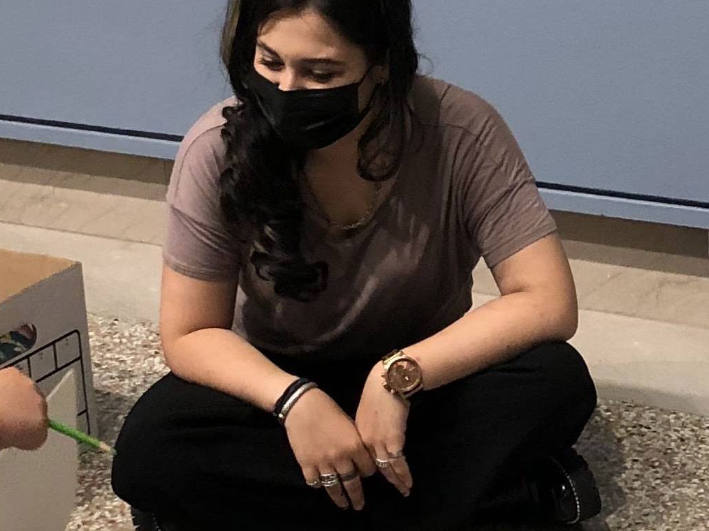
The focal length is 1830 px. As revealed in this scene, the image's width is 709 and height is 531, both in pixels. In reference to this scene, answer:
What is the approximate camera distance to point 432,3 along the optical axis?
317 cm

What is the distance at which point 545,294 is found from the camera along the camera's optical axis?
2.45 meters

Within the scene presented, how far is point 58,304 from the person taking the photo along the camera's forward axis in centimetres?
279

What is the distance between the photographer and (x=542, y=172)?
10.5ft

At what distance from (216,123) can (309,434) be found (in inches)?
16.9

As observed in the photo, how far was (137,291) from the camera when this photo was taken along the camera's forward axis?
11.4 ft

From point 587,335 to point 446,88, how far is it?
860mm

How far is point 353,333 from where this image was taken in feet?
8.25

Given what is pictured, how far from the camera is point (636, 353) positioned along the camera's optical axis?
10.3 feet

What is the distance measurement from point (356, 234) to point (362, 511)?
1.22 ft

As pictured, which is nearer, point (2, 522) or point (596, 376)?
point (2, 522)

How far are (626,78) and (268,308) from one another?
877 mm

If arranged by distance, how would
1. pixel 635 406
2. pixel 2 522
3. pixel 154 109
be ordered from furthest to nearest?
pixel 154 109
pixel 635 406
pixel 2 522

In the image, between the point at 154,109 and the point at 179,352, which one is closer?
the point at 179,352

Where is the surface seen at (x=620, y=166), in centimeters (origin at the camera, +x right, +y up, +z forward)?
(45, 17, 313)

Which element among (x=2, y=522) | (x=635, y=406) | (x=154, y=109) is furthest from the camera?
(x=154, y=109)

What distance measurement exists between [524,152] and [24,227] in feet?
3.71

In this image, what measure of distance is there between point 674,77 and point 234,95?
82 centimetres

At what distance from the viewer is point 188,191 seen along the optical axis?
2417 mm

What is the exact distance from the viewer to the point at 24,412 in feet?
5.48

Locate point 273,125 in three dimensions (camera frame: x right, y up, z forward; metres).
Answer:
(-0.10, 0.18, 2.32)

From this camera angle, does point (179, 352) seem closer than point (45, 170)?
Yes

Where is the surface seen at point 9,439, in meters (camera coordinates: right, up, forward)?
(-0.31, -0.16, 1.66)
